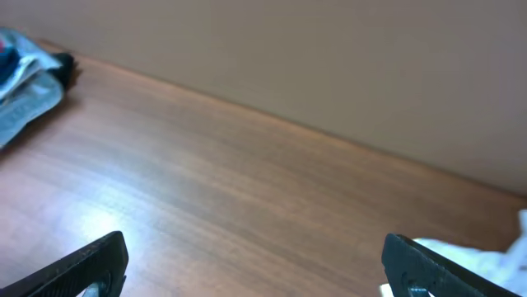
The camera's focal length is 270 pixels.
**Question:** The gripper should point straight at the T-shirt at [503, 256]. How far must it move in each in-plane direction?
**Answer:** Right by 32.3 cm, down by 20.7 cm.

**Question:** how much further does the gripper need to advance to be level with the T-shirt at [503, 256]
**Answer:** 19.3 cm.

